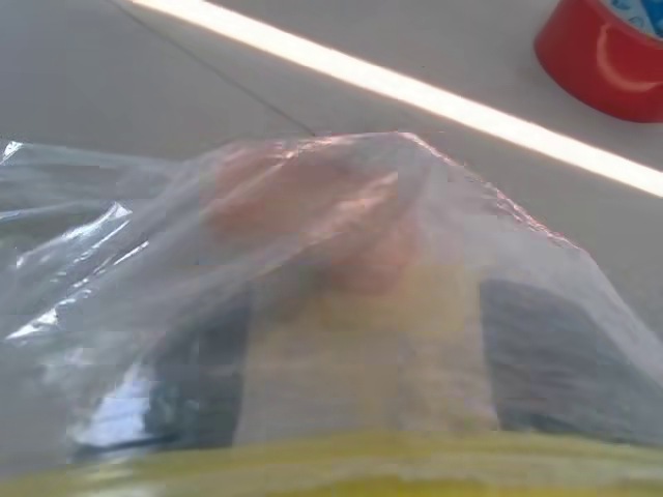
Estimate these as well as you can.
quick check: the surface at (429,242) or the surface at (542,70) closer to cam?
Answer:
the surface at (429,242)
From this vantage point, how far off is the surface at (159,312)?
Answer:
16.4 cm
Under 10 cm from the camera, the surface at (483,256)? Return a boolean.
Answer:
false
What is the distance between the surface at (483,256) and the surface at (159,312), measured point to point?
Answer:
16.0 cm
